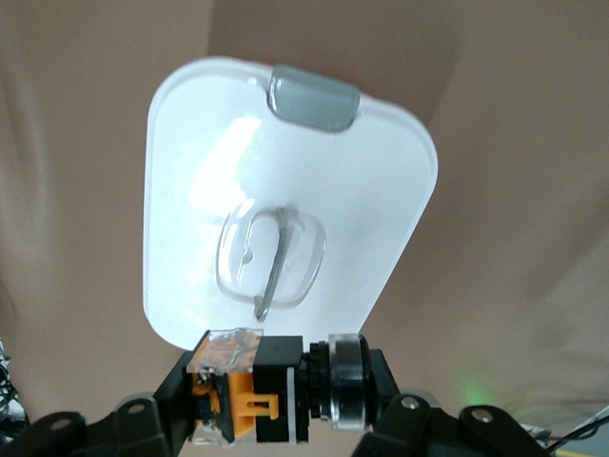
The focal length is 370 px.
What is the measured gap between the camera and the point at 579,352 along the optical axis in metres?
0.658

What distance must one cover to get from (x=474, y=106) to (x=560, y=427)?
795mm

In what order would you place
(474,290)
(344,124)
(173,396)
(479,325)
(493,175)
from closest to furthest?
(173,396), (344,124), (493,175), (474,290), (479,325)

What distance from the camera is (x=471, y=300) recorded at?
58.8 centimetres

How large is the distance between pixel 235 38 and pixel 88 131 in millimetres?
216

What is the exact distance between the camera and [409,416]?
10.5cm

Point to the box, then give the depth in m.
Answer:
(285,210), 0.318 m

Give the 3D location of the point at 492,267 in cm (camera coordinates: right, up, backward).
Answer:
(27.9, -5.6, -54.9)

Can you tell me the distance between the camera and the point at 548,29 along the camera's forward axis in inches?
14.59

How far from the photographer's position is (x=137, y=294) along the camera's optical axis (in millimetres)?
605

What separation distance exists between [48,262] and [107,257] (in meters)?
0.099

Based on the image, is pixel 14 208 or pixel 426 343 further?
pixel 426 343

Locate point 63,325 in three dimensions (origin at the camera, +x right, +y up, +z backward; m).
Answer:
(-0.437, -0.171, -0.656)

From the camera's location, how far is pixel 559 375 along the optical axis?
0.700 metres

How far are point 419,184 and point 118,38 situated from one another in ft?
1.131

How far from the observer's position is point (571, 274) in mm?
552

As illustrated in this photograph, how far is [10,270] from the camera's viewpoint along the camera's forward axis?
58.3 cm

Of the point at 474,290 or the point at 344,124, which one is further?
the point at 474,290
